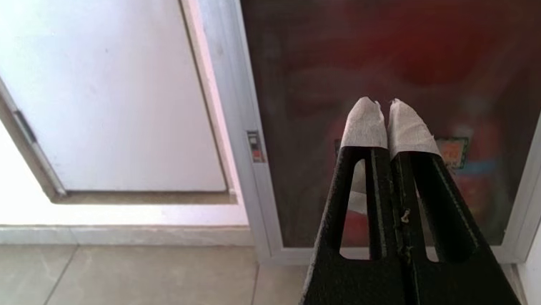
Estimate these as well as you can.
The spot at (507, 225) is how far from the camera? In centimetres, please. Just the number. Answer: 106.8
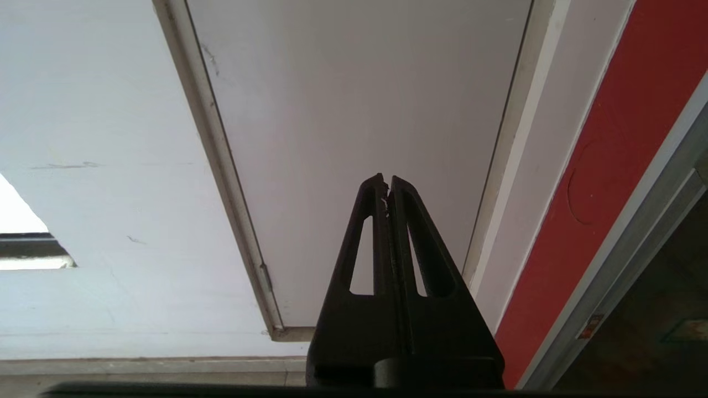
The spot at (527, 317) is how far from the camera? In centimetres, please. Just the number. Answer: 83.6
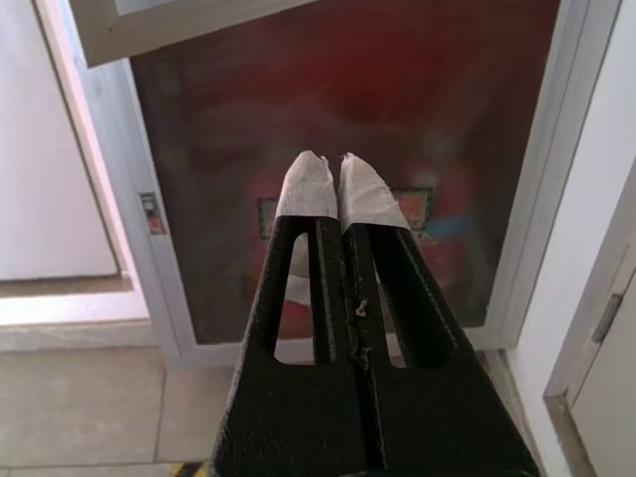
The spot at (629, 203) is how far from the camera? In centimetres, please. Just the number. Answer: 81.2
